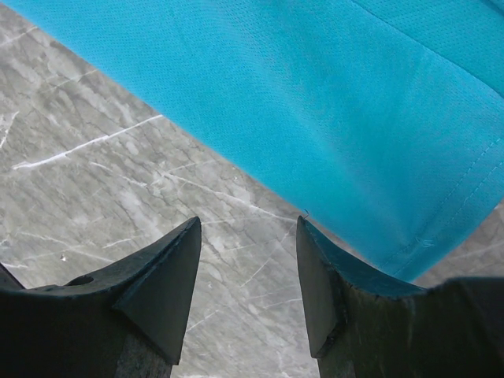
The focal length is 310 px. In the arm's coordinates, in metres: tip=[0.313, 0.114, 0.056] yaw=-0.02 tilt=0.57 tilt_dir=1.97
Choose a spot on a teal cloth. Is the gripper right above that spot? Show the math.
Teal cloth: pixel (361, 106)
Going straight down, the gripper lands at: (269, 192)
Offset right in the image ≈ 0.048 m
Offset up in the image ≈ 0.053 m
Image right, in the arm's axes = (cos(yaw), sin(yaw)) = (cos(-0.02), sin(-0.02)) = (1.000, -0.020)
Image up, in the arm's axes = (-sin(yaw), cos(yaw)) = (0.020, 1.000)
Move = offset right × image right + offset up × image up = 0.048 × (1.000, -0.020) + 0.053 × (0.020, 1.000) = (0.049, 0.052) m
Goal = tip + move = (0.313, 0.114) + (0.049, 0.052) = (0.362, 0.166) m
Distance to move = √(0.049² + 0.052²) = 0.071 m
Lined up (within 0.02 m)? 0.071 ≥ 0.02, so no
